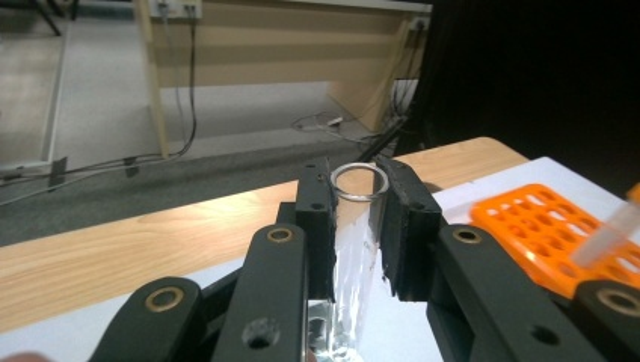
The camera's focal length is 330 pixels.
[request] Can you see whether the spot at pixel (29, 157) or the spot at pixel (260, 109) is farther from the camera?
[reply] spot at pixel (260, 109)
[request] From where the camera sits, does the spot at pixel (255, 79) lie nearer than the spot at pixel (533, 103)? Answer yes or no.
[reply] No.
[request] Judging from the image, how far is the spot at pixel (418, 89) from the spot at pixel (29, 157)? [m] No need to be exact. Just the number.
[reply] 1.7
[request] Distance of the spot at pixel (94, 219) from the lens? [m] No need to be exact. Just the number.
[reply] 1.1
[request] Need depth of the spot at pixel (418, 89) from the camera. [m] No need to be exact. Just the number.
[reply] 1.4
